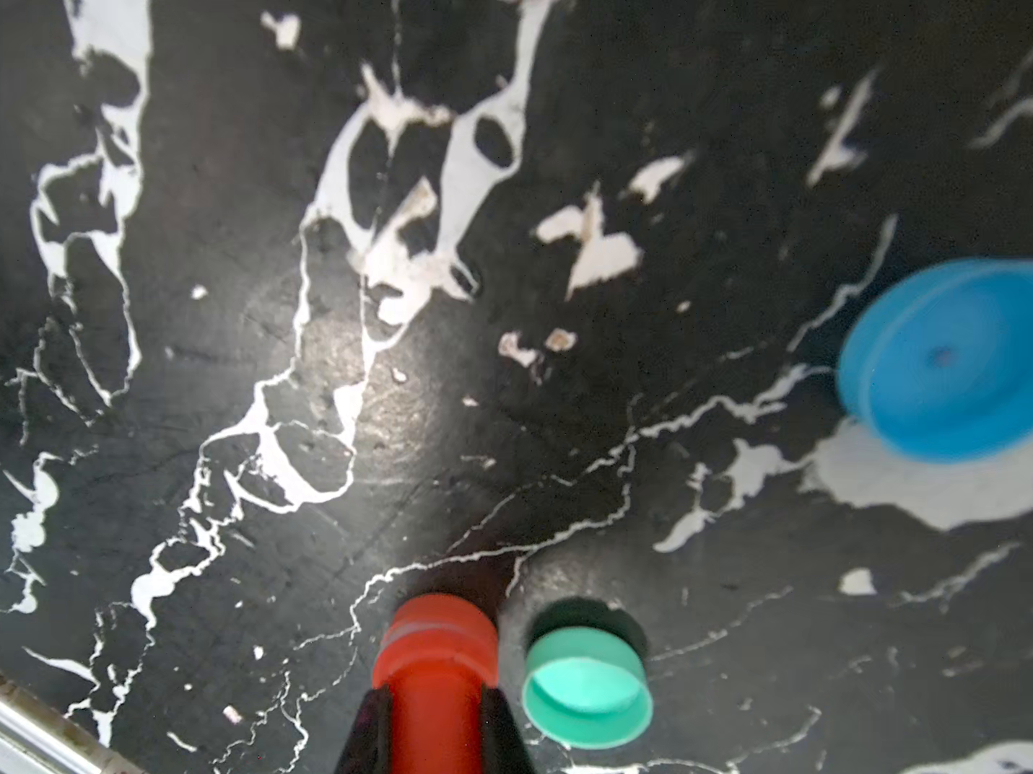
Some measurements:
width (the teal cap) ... 0.026 metres
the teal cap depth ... 0.106 metres
